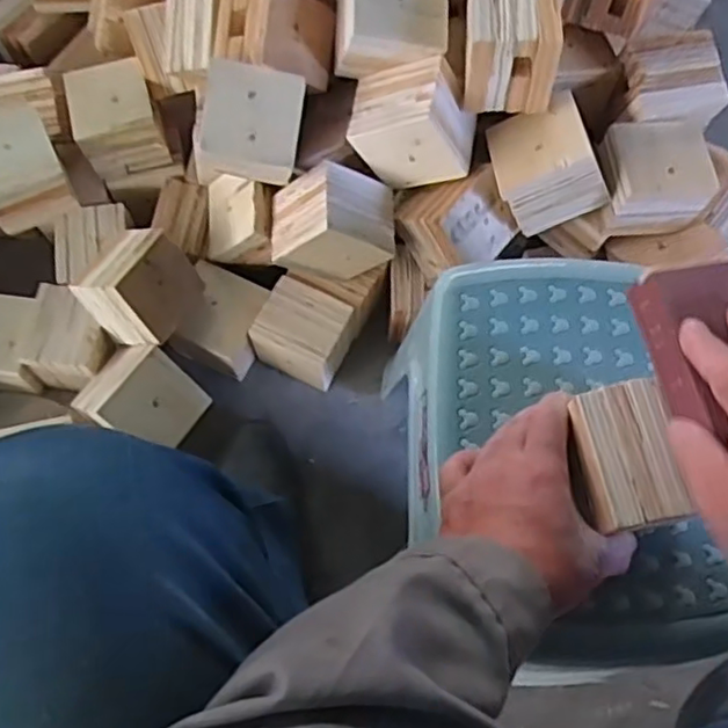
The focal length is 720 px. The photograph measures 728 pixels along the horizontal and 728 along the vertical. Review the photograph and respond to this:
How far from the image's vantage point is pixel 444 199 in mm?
735

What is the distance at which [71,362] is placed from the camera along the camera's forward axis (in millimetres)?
801

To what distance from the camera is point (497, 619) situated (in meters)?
0.37

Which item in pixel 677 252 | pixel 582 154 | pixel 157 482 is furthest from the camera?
pixel 677 252

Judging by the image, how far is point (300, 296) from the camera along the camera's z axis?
32.10 inches

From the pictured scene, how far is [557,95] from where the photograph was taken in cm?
72.6

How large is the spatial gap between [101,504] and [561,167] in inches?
21.73

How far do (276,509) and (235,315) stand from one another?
0.830ft

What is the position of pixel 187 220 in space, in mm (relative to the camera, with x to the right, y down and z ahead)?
(-211, -171, 861)

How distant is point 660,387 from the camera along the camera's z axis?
45.5cm

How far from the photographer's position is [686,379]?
1.404 ft

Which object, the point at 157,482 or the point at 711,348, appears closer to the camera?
the point at 157,482

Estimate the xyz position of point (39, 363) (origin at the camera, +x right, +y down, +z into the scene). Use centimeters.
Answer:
(-36.7, -0.1, 81.7)

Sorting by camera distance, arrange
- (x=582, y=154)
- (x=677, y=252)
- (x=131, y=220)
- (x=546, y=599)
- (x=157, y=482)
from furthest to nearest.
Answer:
(x=131, y=220) → (x=677, y=252) → (x=582, y=154) → (x=546, y=599) → (x=157, y=482)

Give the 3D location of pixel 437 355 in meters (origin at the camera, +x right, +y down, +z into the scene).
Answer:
(0.058, -0.007, 0.569)

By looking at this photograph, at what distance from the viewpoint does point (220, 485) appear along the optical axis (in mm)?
397

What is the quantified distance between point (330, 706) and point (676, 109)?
678 millimetres

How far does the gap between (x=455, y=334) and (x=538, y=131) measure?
11.17 inches

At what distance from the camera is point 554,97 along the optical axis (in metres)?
0.73

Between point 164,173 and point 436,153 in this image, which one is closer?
point 436,153

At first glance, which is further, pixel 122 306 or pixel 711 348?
pixel 122 306

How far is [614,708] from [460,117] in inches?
24.75

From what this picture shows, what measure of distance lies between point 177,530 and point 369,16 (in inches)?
21.51
